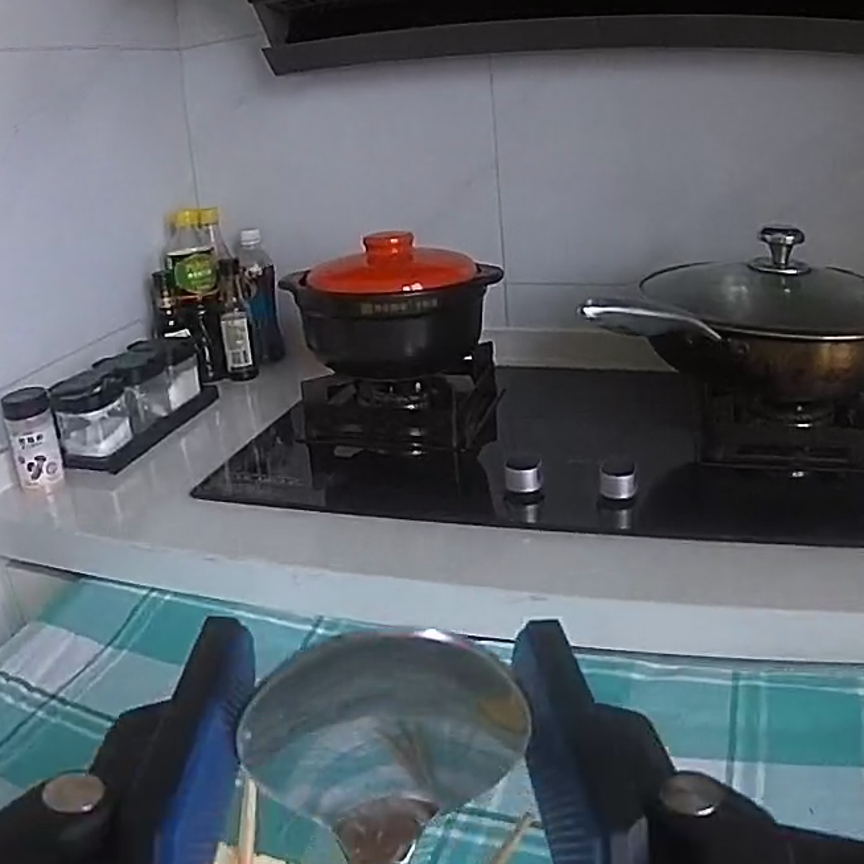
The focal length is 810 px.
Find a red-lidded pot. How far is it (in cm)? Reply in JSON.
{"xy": [396, 311], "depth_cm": 82.8}
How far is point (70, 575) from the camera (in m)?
0.82
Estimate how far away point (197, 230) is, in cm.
114.9
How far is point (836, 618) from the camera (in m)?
0.53
